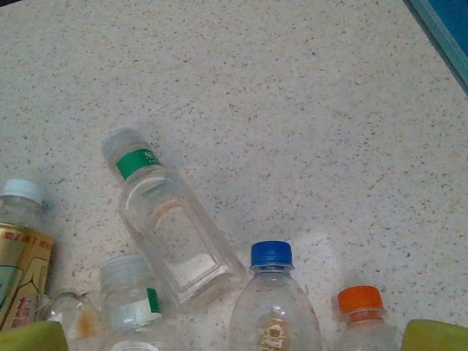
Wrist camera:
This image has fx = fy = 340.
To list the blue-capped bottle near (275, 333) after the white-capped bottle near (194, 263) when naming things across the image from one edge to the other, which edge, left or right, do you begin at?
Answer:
left
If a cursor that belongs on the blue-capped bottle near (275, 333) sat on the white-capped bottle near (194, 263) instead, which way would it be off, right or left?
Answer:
left
